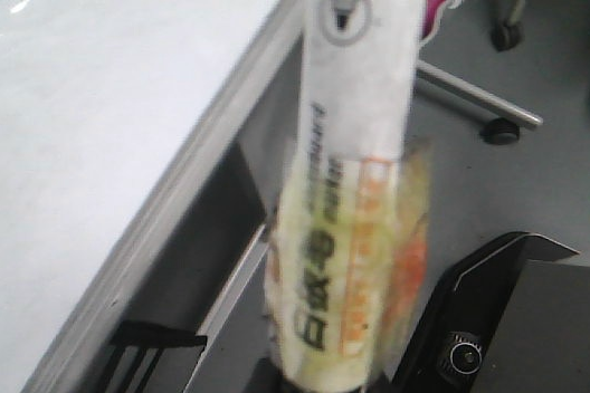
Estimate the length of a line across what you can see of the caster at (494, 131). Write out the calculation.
Physical size ≈ 7.1 cm
Edges: (481, 131), (519, 131)
Apparent size = 519 − 481 = 38 px
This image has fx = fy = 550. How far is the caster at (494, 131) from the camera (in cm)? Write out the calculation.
Depth = focal length × physical size ÷ apparent size = 550 × 7.1 ÷ 38 = 102.8 cm
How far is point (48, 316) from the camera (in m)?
0.219
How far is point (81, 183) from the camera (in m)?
0.215
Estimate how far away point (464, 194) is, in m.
1.081
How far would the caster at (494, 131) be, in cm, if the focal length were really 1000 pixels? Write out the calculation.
Depth = focal length × physical size ÷ apparent size = 1000 × 7.1 ÷ 38 = 186.8 cm
